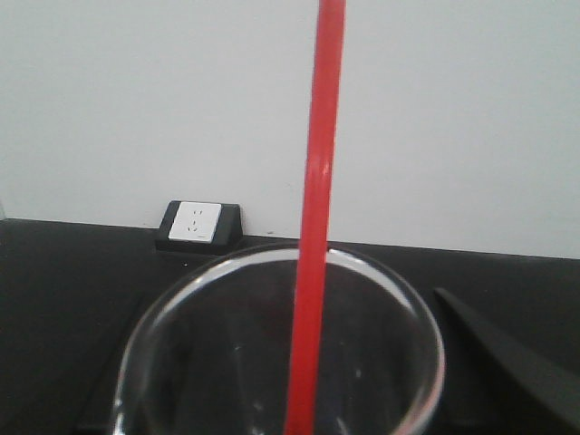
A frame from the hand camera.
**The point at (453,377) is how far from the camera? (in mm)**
91

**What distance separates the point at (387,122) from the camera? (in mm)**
757

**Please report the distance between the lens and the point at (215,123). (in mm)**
823

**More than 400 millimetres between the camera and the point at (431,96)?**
yes

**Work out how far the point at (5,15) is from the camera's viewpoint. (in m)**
0.825

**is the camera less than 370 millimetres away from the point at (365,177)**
no

